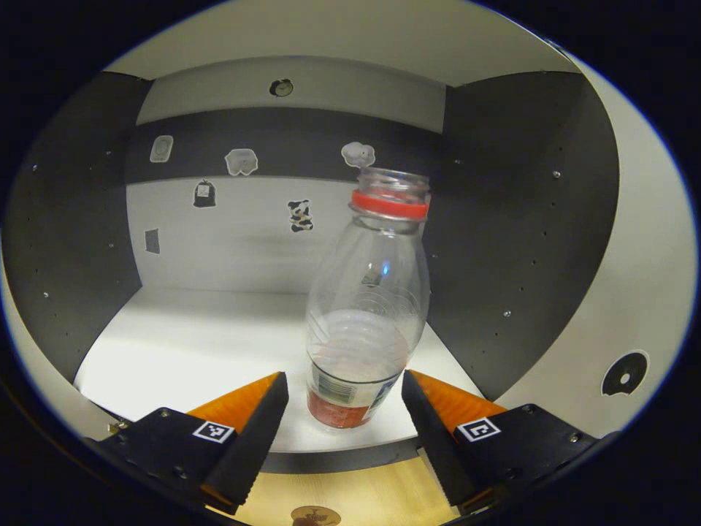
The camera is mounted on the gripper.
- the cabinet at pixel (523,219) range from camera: 17.4 cm
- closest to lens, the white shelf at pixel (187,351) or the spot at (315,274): the white shelf at pixel (187,351)
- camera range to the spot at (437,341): 29.8 cm
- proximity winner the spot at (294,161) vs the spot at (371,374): the spot at (371,374)
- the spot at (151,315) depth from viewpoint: 24.5 cm
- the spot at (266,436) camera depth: 8.1 cm
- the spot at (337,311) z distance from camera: 9.2 cm
